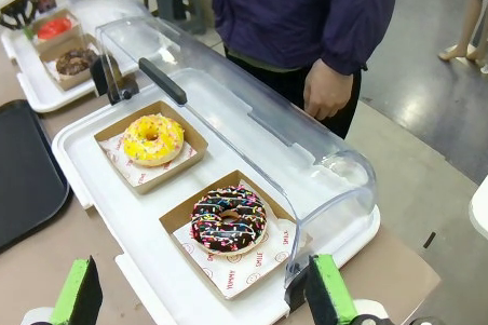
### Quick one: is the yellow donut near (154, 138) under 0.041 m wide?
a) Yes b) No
b) No

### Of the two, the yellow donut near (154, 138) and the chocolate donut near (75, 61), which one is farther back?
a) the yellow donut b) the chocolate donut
b) the chocolate donut

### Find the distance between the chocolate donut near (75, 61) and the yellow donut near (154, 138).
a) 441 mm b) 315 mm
b) 315 mm

